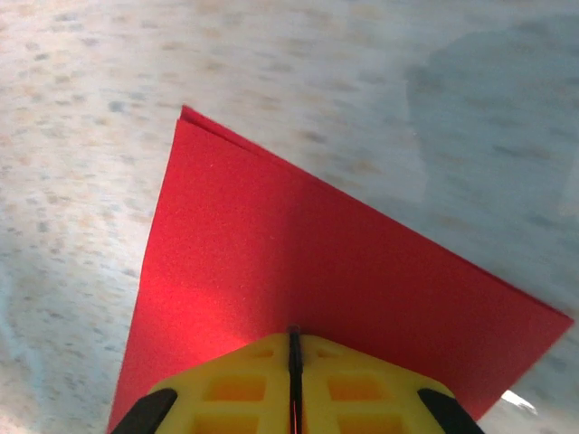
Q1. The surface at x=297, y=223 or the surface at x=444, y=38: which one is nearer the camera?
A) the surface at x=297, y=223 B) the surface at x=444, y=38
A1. B

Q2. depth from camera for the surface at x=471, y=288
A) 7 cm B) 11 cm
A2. A

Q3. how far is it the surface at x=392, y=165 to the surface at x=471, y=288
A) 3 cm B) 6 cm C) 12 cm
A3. A

